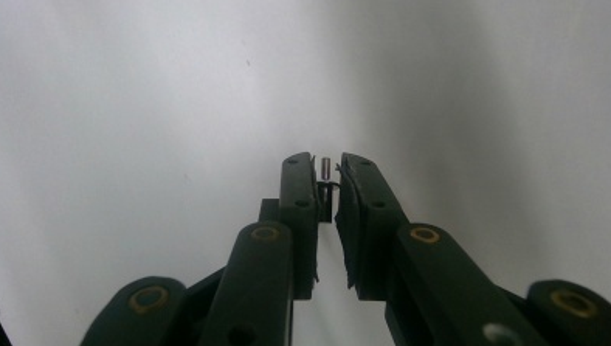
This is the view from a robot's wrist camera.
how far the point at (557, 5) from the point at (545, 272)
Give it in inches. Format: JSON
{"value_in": 4}

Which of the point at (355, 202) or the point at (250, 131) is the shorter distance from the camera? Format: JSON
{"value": "point at (355, 202)"}

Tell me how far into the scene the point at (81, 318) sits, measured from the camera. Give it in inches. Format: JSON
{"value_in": 5}

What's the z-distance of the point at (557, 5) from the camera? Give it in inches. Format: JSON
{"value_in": 5}

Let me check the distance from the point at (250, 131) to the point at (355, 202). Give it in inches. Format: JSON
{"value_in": 2}

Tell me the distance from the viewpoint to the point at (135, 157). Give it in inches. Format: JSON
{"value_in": 5}

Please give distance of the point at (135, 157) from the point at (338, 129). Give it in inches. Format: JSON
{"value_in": 3}

